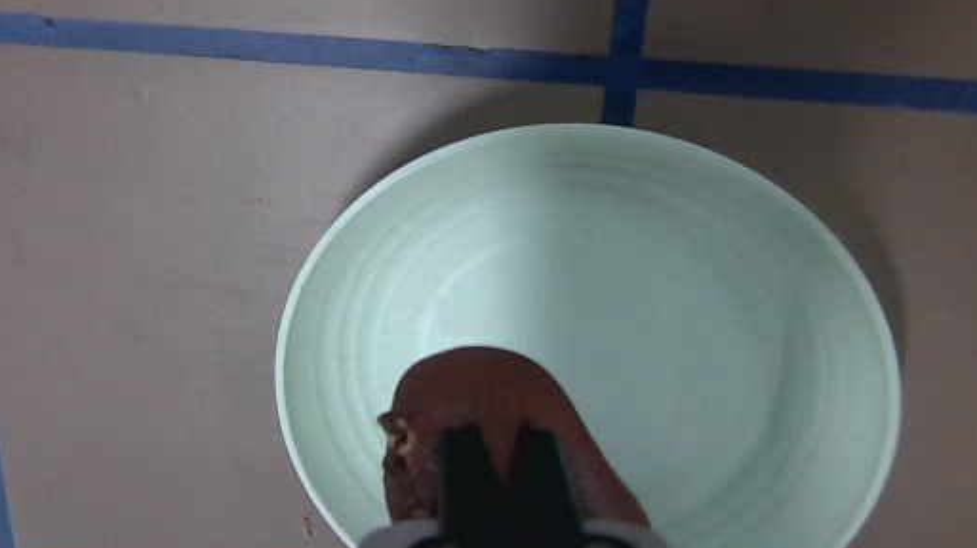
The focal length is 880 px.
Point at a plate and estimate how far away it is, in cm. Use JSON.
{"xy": [703, 320], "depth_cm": 29.1}
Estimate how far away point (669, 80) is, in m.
0.270
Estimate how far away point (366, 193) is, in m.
0.270
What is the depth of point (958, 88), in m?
0.257
